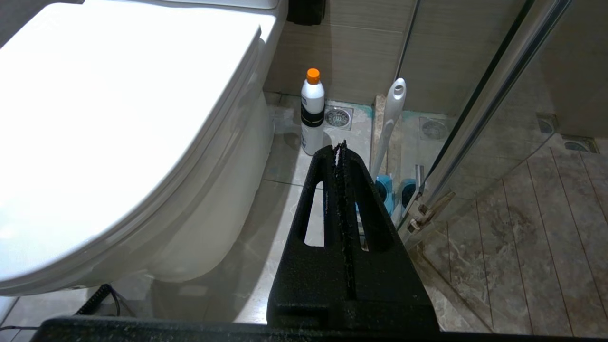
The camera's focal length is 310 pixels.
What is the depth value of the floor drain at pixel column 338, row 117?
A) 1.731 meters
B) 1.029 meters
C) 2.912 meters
B) 1.029 meters
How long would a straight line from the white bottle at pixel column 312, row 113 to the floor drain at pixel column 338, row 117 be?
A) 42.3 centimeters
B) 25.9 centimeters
B) 25.9 centimeters
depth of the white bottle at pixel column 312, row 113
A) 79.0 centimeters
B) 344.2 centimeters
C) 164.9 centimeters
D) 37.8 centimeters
A) 79.0 centimeters
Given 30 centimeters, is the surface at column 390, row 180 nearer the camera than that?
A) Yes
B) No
B) No
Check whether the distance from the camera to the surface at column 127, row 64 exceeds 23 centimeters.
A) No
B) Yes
B) Yes
